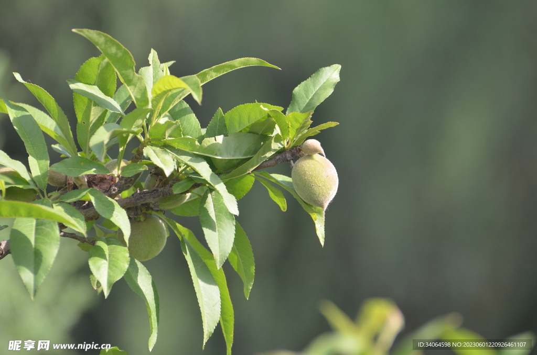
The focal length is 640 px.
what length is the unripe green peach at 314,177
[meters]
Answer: Approximately 0.039m.
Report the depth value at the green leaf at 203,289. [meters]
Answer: Approximately 0.352m.
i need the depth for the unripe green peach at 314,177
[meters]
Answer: Approximately 0.350m.
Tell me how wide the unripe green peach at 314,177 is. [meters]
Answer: Approximately 0.025m.
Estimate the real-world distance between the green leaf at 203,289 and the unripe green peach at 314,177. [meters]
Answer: Approximately 0.087m.
